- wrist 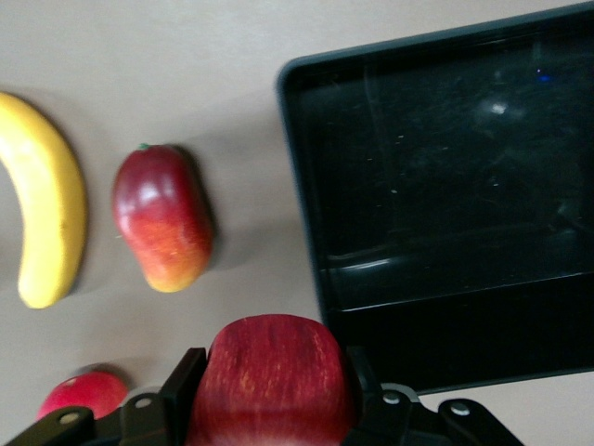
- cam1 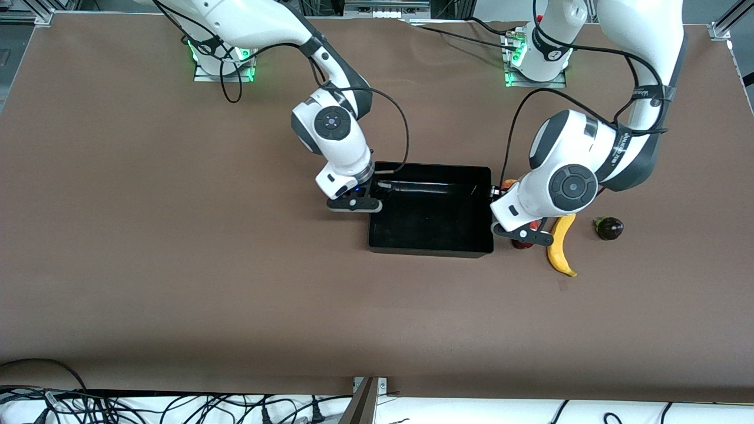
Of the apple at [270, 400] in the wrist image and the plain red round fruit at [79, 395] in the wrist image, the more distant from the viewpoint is the plain red round fruit.
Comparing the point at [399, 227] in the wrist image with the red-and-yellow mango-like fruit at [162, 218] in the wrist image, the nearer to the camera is the red-and-yellow mango-like fruit at [162, 218] in the wrist image.
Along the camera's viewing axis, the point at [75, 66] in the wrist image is 26.3 centimetres out.
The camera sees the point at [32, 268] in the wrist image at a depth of 28.9 centimetres.
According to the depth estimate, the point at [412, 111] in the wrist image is 27.8 centimetres from the camera.
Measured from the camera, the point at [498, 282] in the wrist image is 34.4 centimetres away.
